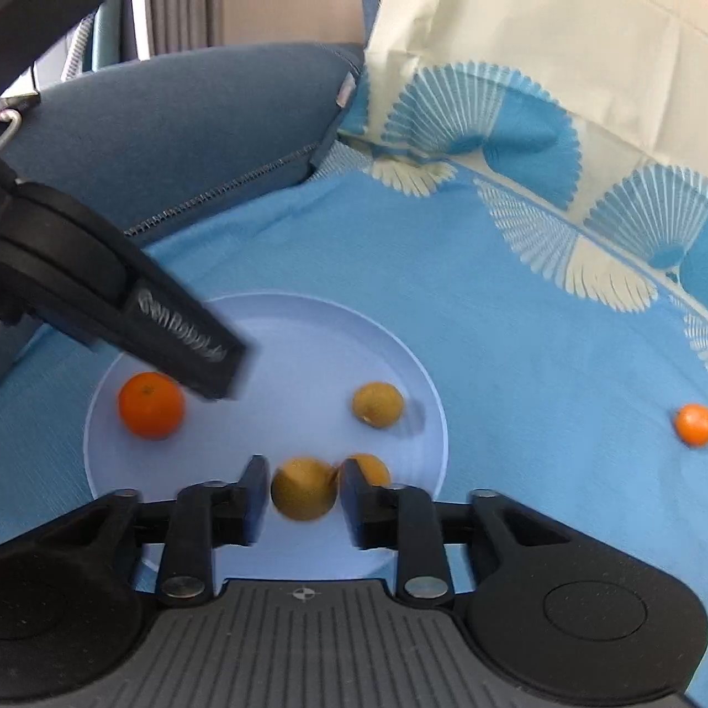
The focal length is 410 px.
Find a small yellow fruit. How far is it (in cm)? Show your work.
Location: (379, 405)
Edges: (355, 392), (401, 415)
Span in pixels = √((401 - 355)² + (415 - 392)²) = 51 px
Real span ≈ 2.8 cm
Distance from the camera = focal length · real span / span in pixels = 410 · 2.8 / 51 = 22.5 cm
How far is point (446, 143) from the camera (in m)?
0.430
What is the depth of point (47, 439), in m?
0.213
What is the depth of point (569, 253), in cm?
36.7
